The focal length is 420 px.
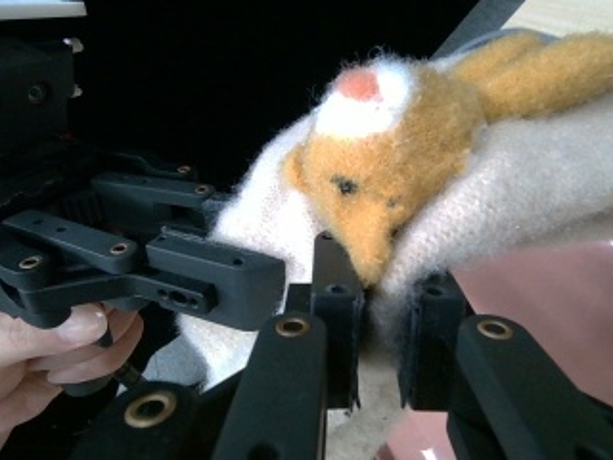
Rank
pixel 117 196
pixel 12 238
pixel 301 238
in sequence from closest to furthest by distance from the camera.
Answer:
pixel 301 238
pixel 12 238
pixel 117 196

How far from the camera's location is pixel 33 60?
6.24 inches

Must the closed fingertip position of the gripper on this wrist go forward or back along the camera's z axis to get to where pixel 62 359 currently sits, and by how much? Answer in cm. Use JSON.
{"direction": "forward", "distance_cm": 6.4}

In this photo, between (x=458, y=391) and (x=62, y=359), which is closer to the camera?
(x=458, y=391)

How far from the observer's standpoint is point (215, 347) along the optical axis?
15.4 centimetres

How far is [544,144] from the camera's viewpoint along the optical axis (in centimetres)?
8.2

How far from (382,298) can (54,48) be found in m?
0.17

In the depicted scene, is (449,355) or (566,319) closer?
(449,355)

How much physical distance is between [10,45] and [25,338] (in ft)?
0.35

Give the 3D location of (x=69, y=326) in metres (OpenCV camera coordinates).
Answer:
(-0.082, 0.034, 0.149)

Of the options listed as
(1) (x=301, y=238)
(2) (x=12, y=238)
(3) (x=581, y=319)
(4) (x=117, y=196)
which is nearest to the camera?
(1) (x=301, y=238)

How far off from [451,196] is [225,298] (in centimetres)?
7.3

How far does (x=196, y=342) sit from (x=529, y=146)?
12.9 cm

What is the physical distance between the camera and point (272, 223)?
0.12 metres

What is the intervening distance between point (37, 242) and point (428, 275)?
0.12m

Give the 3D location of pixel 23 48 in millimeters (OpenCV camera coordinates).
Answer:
(-107, -69, 162)

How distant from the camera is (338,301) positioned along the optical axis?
2.88 inches

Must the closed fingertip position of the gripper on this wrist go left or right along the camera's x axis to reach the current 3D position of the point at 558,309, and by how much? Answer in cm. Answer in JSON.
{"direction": "right", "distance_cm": 13.3}

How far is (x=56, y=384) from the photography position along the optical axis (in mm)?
189

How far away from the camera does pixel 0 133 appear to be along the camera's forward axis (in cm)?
15.7

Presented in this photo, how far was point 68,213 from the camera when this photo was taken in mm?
162

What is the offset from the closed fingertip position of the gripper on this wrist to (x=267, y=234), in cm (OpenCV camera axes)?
(-2.5, -0.5, 0.6)

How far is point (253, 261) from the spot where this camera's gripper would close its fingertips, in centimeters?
2.8

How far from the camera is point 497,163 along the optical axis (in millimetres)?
81

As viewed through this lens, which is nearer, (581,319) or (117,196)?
(117,196)

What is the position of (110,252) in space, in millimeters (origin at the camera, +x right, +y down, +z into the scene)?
(-55, 6, 120)

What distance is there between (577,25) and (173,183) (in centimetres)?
32.7
